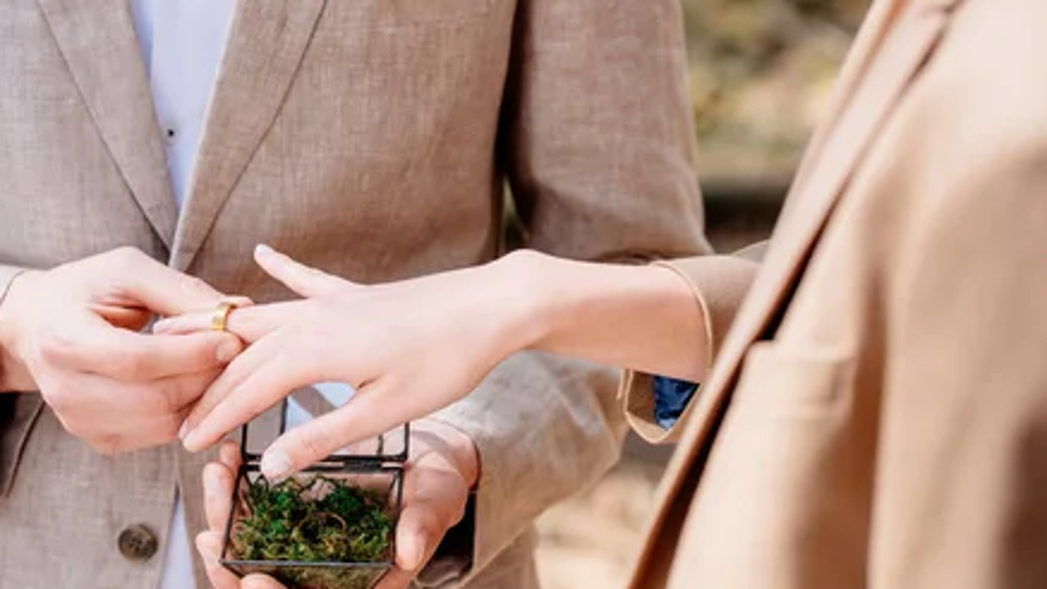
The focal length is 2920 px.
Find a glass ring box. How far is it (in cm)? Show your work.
Position in the image: (317, 511)
Edges: (221, 559), (406, 463)
Apparent span = √((406 - 221)² + (559 - 463)²) = 208 px
Actual span ≈ 9.0 cm
Depth = focal length · actual span / apparent span = 2920 · 9.0 / 208 = 126.3 cm
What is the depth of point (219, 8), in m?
1.33
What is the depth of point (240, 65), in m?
1.31
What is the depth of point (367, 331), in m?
1.19
